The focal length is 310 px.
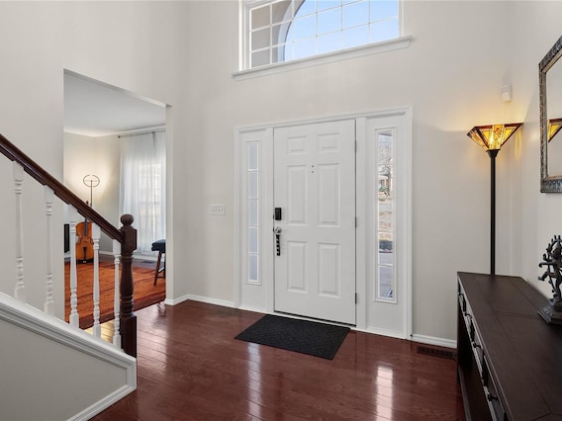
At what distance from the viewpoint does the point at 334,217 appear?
2.99 metres

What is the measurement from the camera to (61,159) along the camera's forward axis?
2596 millimetres

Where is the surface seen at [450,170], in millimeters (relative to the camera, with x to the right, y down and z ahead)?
(1403, -331, 2514)

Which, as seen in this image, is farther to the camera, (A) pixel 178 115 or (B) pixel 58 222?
(A) pixel 178 115

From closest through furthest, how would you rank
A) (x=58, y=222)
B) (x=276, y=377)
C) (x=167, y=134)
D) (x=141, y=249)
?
(x=276, y=377) → (x=58, y=222) → (x=167, y=134) → (x=141, y=249)

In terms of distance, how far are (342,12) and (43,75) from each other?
266 cm

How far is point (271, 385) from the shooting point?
207 centimetres

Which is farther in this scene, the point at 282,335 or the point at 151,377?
the point at 282,335

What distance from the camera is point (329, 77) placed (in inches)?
117

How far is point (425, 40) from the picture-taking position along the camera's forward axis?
260cm

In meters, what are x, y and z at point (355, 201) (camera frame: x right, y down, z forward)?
(0.70, -0.09, 2.89)

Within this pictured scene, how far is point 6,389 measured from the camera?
146 cm

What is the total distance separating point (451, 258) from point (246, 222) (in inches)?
80.0

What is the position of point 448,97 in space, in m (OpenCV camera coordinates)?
(1.39, -0.94, 2.52)

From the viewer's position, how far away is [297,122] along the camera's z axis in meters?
3.10

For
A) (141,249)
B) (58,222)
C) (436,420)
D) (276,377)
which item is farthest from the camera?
(141,249)

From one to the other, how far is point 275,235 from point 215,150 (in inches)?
48.3

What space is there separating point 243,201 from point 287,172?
0.61 meters

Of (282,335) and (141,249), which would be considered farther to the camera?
(141,249)

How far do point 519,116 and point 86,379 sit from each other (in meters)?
3.26

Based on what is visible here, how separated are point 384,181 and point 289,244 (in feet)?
3.72

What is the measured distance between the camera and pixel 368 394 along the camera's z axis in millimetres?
1953

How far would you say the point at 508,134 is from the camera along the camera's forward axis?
2.13m
